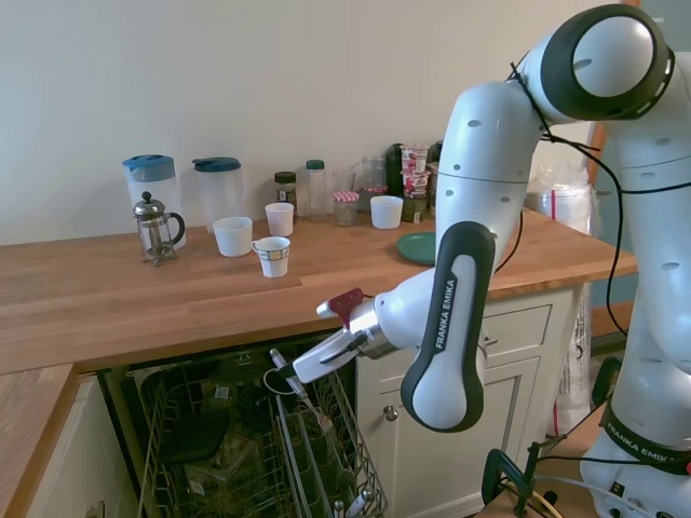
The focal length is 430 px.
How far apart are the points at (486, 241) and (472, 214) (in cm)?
3.6
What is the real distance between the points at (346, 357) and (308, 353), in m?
0.052
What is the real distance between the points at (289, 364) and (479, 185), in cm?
41.2
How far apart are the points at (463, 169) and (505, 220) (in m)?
0.076
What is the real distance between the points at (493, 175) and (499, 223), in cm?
5.6
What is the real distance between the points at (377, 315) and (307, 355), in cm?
11.1
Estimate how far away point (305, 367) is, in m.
0.592
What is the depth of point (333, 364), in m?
0.580
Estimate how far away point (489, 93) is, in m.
0.476
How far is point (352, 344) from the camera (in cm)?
58.1
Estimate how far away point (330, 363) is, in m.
0.580
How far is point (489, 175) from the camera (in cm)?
48.5
